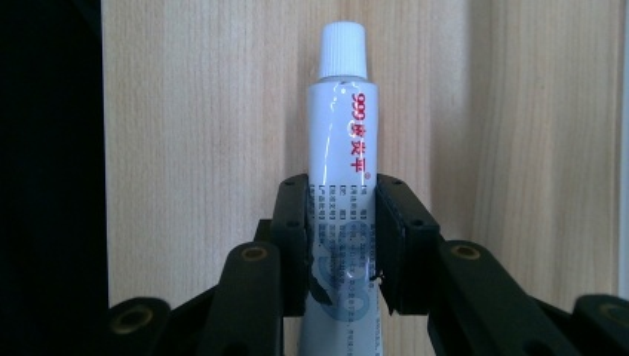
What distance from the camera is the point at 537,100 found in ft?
0.367

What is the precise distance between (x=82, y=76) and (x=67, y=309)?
8.9 cm

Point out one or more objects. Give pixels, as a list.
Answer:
- white ointment tube (341, 134)

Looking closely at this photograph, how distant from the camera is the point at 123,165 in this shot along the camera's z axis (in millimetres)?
115

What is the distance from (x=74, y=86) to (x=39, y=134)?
0.074 ft

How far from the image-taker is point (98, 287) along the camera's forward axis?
12.1 cm

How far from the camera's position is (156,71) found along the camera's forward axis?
113 mm

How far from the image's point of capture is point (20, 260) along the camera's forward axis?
12.2cm

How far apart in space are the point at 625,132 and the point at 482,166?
50 millimetres

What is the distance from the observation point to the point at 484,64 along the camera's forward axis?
0.367 feet

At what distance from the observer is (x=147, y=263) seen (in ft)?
0.381

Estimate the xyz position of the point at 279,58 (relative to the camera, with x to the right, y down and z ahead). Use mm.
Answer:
(-12, -42, 113)

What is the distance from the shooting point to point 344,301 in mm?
85

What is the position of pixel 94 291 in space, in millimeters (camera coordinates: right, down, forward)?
(-84, 43, 122)

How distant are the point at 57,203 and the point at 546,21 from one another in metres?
0.189
